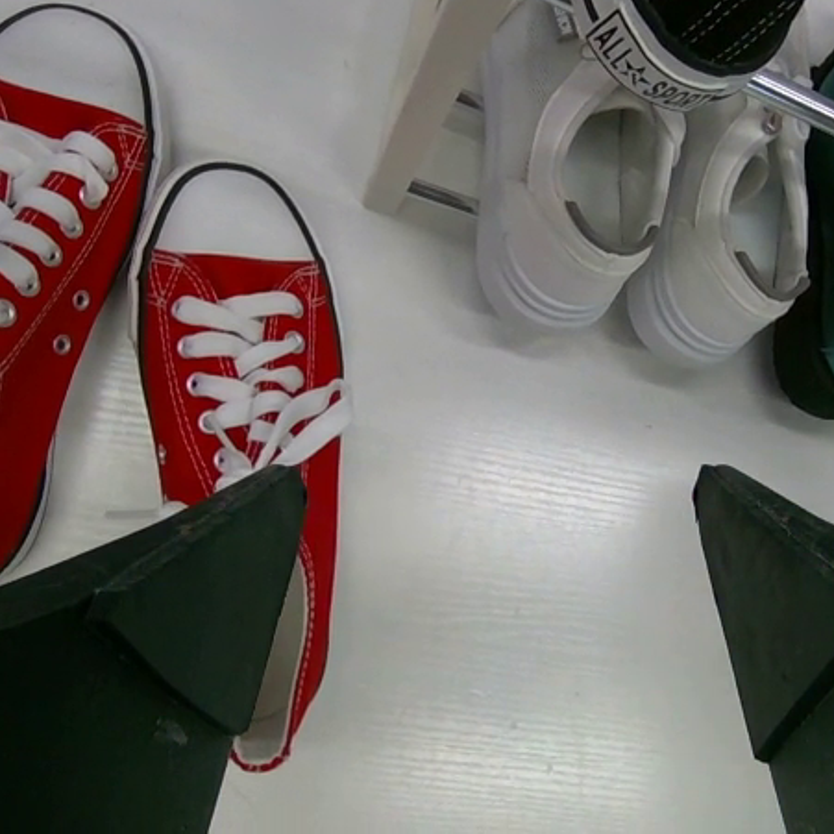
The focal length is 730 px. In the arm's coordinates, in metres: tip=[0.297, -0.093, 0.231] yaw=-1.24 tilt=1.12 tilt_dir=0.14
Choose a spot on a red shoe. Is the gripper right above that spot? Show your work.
Red shoe: pixel (47, 122)
Spot straight below the gripper: (347, 514)
Gap right in the picture ≈ -0.133 m
Gap up in the picture ≈ 0.152 m
Picture right, in the arm's axes = (cos(yaw), sin(yaw)) = (cos(-1.24), sin(-1.24)) = (0.325, -0.946)
Picture up, in the arm's axes = (-sin(yaw), cos(yaw)) = (0.946, 0.325)
Move = gap right × picture right + gap up × picture up = -0.133 × (0.325, -0.946) + 0.152 × (0.946, 0.325) = (0.101, 0.175) m
Goal = tip + move = (0.297, -0.093) + (0.101, 0.175) = (0.398, 0.082) m
Length of the move = √(0.101² + 0.175²) = 0.202 m
Lined up (within 0.02 m)? 0.202 ≥ 0.02, so no
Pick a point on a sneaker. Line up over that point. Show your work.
Sneaker: pixel (588, 187)
Spot straight below the gripper: (347, 514)
Gap right in the picture ≈ 0.098 m
Gap up in the picture ≈ 0.155 m
Picture right, in the arm's axes = (cos(yaw), sin(yaw)) = (cos(-1.24), sin(-1.24)) = (0.325, -0.946)
Picture up, in the arm's axes = (-sin(yaw), cos(yaw)) = (0.946, 0.325)
Move = gap right × picture right + gap up × picture up = 0.098 × (0.325, -0.946) + 0.155 × (0.946, 0.325) = (0.178, -0.042) m
Goal = tip + move = (0.297, -0.093) + (0.178, -0.042) = (0.475, -0.135) m
Length of the move = √(0.178² + (-0.042)²) = 0.183 m
Already lined up (within 0.02 m)? 0.183 ≥ 0.02, so no
